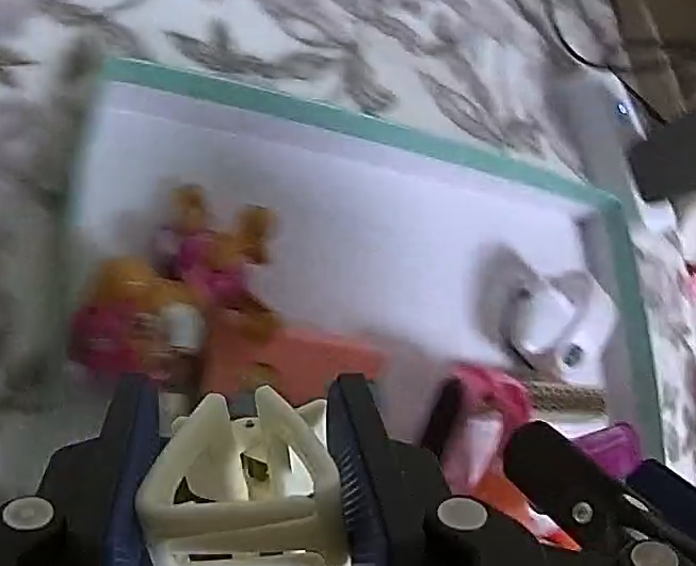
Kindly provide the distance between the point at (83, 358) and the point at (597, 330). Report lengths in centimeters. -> My estimate is 21.7 centimeters.
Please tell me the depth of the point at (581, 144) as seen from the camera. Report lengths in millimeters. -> About 410 millimeters.
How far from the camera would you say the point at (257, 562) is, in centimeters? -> It's about 9.4 centimeters away.
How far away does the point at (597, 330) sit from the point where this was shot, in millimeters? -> It's about 284 millimeters away.
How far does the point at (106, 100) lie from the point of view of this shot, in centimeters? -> The point at (106, 100) sits about 23.7 centimeters away.
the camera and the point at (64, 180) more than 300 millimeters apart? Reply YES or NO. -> NO.
